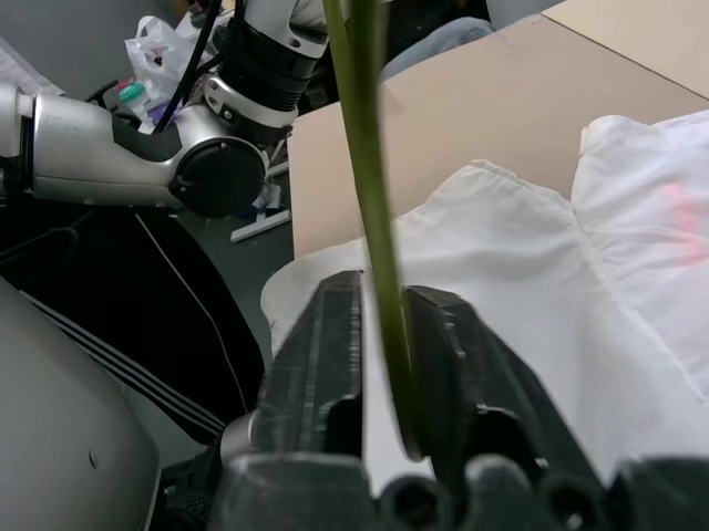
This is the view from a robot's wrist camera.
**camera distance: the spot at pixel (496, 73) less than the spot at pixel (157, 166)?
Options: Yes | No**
No

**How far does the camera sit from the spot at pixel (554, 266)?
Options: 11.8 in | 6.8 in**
11.8 in

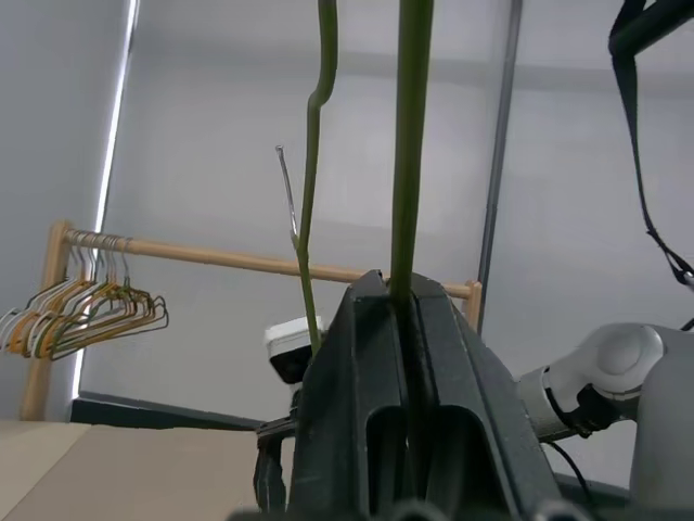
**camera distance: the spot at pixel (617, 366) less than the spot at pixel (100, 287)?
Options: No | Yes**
Yes

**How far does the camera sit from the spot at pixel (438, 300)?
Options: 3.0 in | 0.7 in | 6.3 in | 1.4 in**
3.0 in

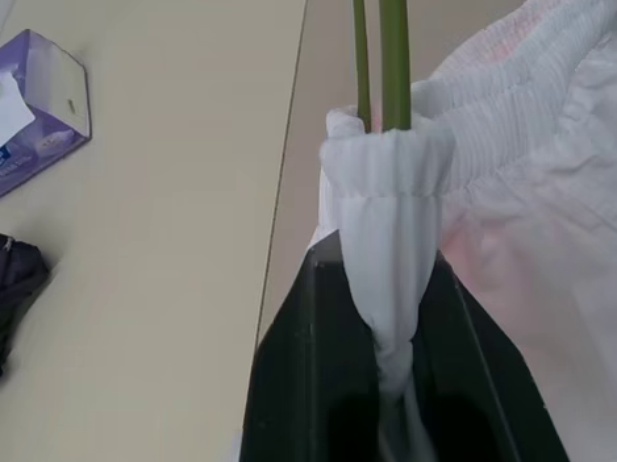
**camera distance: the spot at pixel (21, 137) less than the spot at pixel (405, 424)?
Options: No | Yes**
No

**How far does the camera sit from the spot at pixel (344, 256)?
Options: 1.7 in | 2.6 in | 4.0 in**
2.6 in

